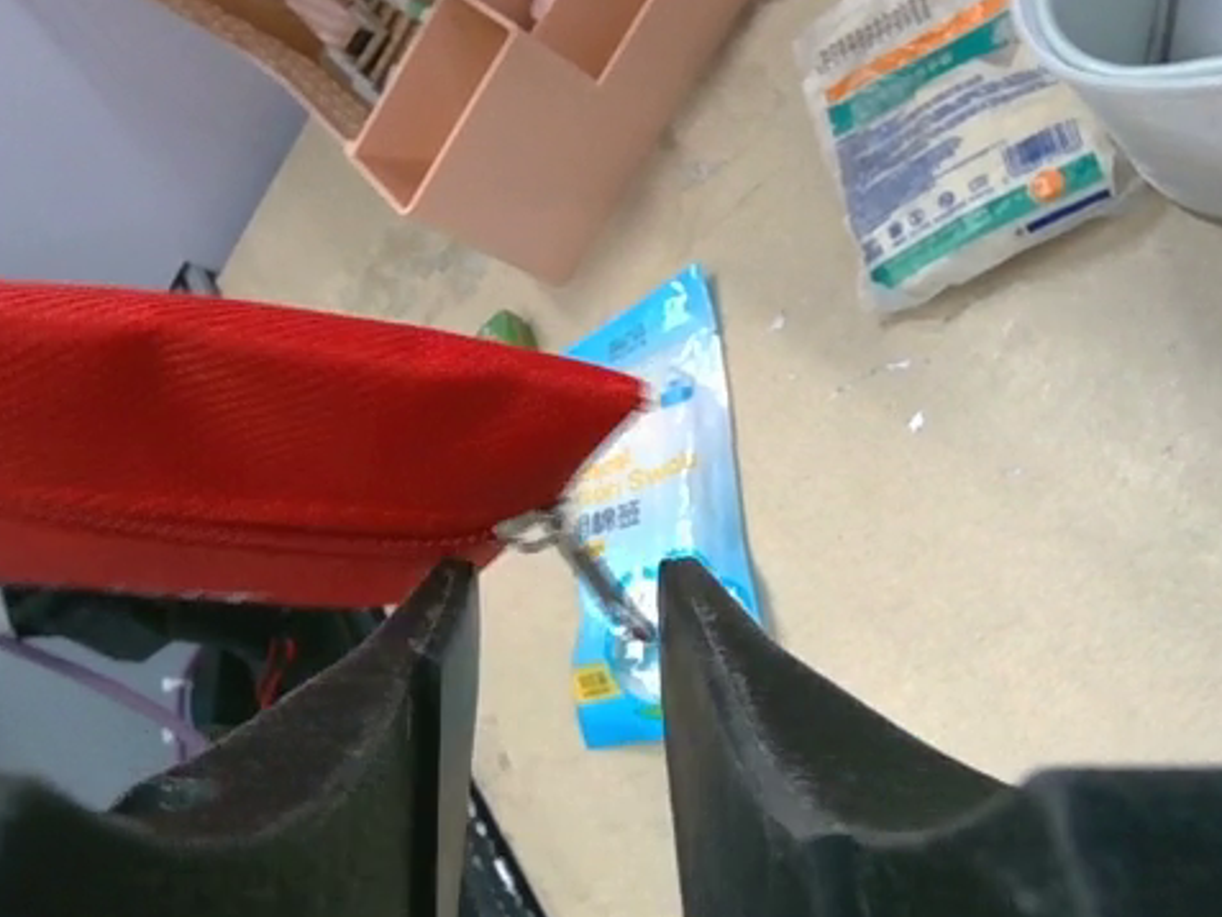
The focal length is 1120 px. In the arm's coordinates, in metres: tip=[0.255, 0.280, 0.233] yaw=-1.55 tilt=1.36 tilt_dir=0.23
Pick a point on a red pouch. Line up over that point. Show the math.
Red pouch: at (65, 436)
Spot straight below the gripper: (567, 574)
Offset right in the picture ≈ -0.018 m
Offset up in the picture ≈ 0.006 m
Picture right, in the arm's axes = (cos(yaw), sin(yaw)) = (cos(-1.55), sin(-1.55)) = (0.021, -1.000)
Picture up, in the arm's axes = (-sin(yaw), cos(yaw)) = (1.000, 0.021)
Move = offset right × picture right + offset up × picture up = -0.018 × (0.021, -1.000) + 0.006 × (1.000, 0.021) = (0.006, 0.018) m
Goal = tip + move = (0.255, 0.280) + (0.006, 0.018) = (0.261, 0.298) m
Distance to move = √(0.006² + 0.018²) = 0.019 m
Lined up before the move (within 0.02 m)? 0.019 < 0.02, so yes
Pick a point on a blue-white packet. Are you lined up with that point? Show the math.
Blue-white packet: at (651, 495)
Spot straight below the gripper: (567, 574)
Offset right in the picture ≈ -0.151 m (measured parallel to the ground, though from here the point appears right of the landing spot)
Offset up in the picture ≈ 0.101 m
Picture right, in the arm's axes = (cos(yaw), sin(yaw)) = (cos(-1.55), sin(-1.55)) = (0.021, -1.000)
Picture up, in the arm's axes = (-sin(yaw), cos(yaw)) = (1.000, 0.021)
Move = offset right × picture right + offset up × picture up = -0.151 × (0.021, -1.000) + 0.101 × (1.000, 0.021) = (0.098, 0.153) m
Goal = tip + move = (0.255, 0.280) + (0.098, 0.153) = (0.353, 0.433) m
Distance to move = √(0.098² + 0.153²) = 0.182 m
Lined up (within 0.02 m)? 0.182 ≥ 0.02, so no
